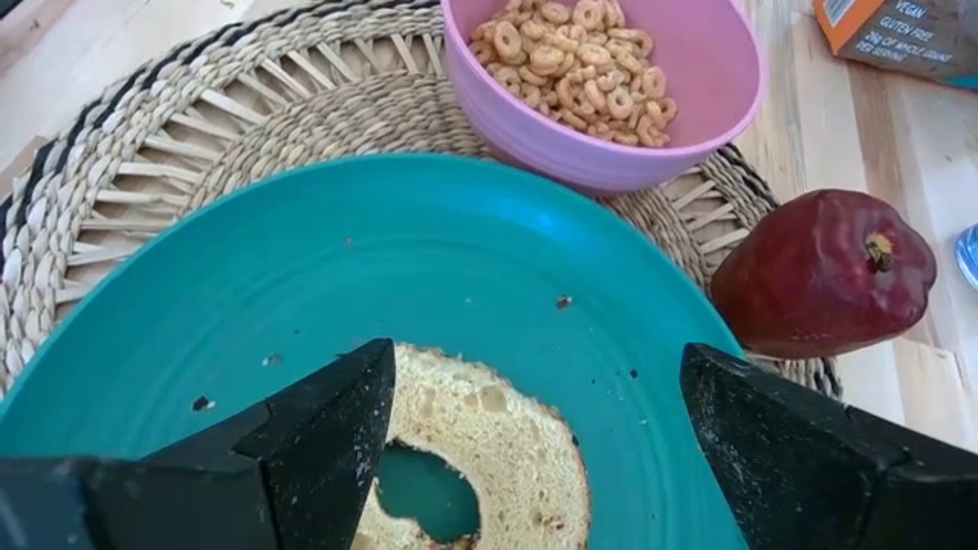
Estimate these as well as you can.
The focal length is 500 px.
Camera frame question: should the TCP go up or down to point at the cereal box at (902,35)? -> up
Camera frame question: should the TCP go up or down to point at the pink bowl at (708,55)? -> up
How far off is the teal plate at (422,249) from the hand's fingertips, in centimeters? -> about 12.1 centimetres
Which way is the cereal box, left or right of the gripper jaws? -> right
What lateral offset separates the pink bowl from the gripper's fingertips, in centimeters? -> right 9.8 centimetres
